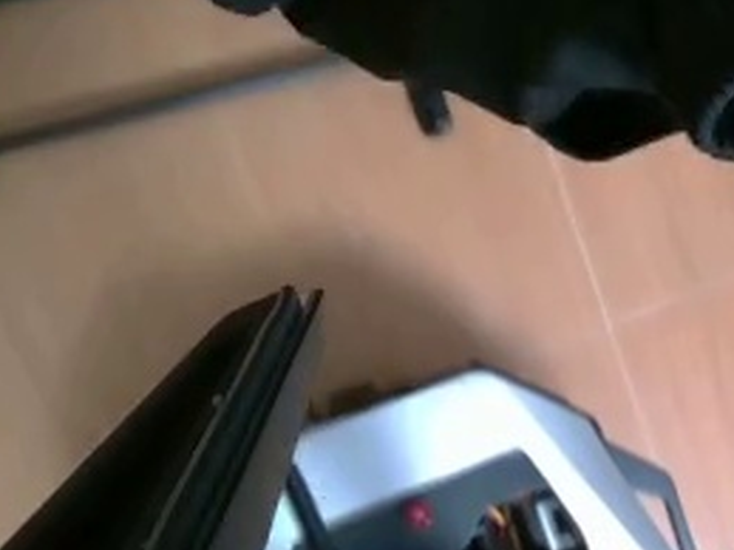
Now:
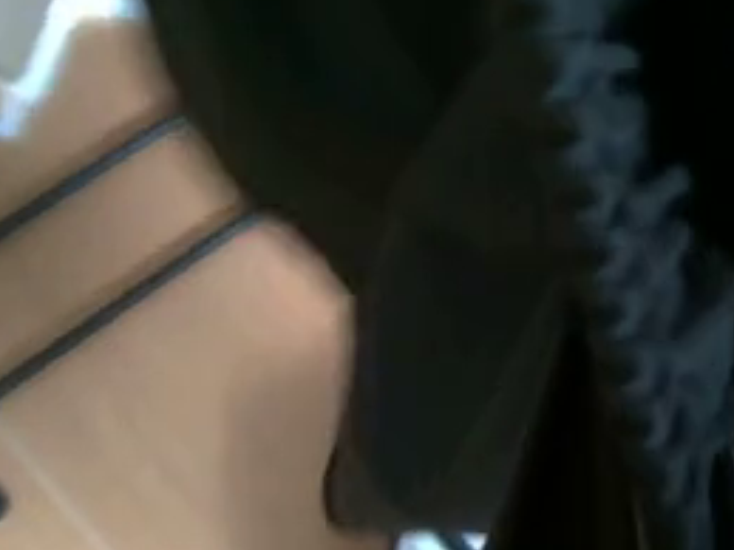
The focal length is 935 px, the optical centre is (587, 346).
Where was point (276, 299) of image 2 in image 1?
[194, 191]
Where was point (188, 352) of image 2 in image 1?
[79, 214]
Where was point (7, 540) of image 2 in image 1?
out of view
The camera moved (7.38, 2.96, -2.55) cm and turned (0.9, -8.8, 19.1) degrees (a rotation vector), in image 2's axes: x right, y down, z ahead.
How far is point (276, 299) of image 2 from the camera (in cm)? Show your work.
Same point in image 1: (194, 191)
Lens distortion: small
Corrected for the turn = (194, 191) rotated by (-0.9, 8.8, -19.1) degrees = (327, 320)
Parallax in x = 327 - 276 = 51 px
Pixels from centre = 327 - 587 = -260 px
Depth = (focal length * move right - pixels from centre * move ahead) / parallax = (935 * 7.38 - (-260) * (-2.55)) / 51 = (6900.3 - 663) / 51 = 6237.3 / 51 = 122.3 cm
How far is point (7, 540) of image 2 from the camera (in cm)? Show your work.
Same point in image 1: out of view, so can't triangulate
Depth by eye ~ 114.4 cm
